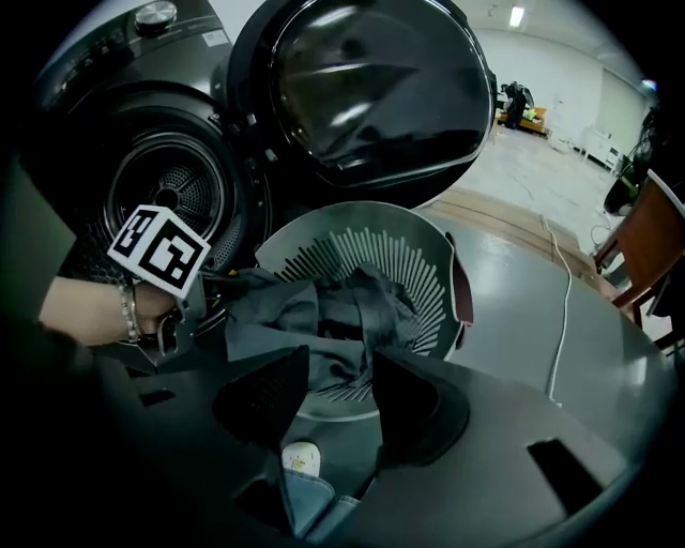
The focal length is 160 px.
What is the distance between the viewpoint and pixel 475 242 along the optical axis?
1.629ft

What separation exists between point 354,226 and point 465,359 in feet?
1.39

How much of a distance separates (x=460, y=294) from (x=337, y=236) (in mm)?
269

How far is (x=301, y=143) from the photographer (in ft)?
0.59

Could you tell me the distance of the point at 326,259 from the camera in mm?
420

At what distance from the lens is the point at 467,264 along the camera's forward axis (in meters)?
0.46

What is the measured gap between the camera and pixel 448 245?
0.18 m

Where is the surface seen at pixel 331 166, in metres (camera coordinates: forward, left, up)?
(0.210, 0.014, 0.151)

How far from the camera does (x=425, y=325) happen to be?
11.24 inches

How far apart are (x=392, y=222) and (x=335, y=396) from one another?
30.0 centimetres

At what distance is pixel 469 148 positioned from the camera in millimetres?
194

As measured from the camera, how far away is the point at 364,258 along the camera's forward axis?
414 millimetres

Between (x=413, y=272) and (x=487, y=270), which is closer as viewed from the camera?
(x=413, y=272)

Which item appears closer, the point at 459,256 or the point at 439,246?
the point at 439,246

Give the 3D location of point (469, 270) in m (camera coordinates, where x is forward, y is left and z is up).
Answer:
(0.448, -0.419, 0.002)

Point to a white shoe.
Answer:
(300, 459)

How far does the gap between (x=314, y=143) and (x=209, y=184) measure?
62.9cm

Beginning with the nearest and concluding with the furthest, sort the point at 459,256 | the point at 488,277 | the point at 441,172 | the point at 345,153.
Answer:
the point at 345,153 → the point at 441,172 → the point at 488,277 → the point at 459,256
